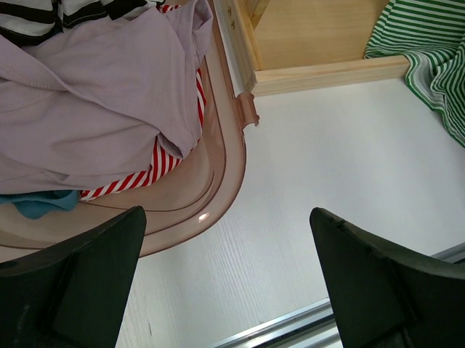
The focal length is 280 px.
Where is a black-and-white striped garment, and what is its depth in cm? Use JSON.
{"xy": [30, 22], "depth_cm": 27.6}
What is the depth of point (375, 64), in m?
0.441
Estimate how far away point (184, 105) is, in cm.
32.0
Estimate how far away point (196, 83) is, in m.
0.333
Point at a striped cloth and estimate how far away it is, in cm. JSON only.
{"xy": [423, 30], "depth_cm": 51.5}
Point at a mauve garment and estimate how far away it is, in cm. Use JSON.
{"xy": [89, 97], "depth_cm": 25.8}
